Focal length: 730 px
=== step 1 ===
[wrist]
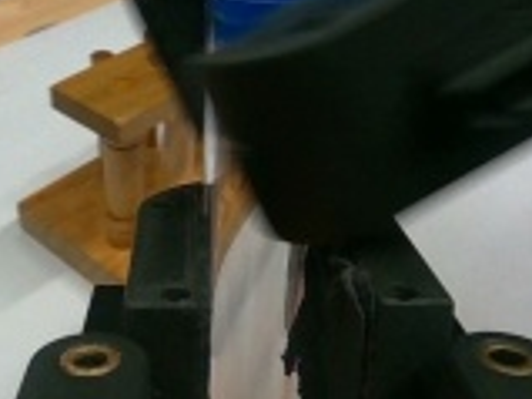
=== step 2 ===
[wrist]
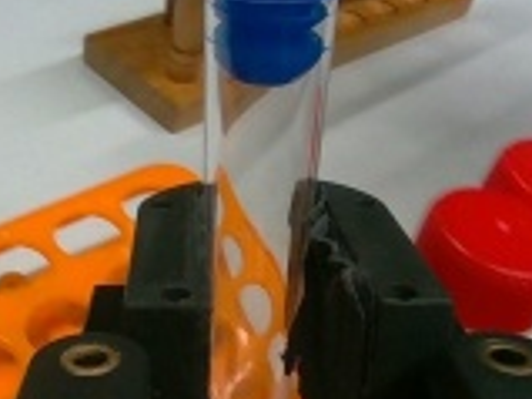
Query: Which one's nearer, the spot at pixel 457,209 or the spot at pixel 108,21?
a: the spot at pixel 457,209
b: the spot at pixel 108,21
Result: a: the spot at pixel 457,209
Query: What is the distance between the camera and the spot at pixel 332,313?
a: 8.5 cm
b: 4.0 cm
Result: a: 8.5 cm
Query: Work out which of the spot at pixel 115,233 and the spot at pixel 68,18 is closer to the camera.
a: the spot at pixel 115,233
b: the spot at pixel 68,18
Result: a: the spot at pixel 115,233
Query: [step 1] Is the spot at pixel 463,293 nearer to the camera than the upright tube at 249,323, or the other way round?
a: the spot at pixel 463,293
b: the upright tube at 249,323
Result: b: the upright tube at 249,323
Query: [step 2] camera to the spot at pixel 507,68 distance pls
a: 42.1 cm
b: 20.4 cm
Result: a: 42.1 cm
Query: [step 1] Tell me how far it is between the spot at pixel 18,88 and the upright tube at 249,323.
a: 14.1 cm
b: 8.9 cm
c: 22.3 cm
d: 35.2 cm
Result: d: 35.2 cm
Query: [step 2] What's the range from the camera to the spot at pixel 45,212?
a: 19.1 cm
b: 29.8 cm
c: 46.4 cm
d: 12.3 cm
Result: a: 19.1 cm
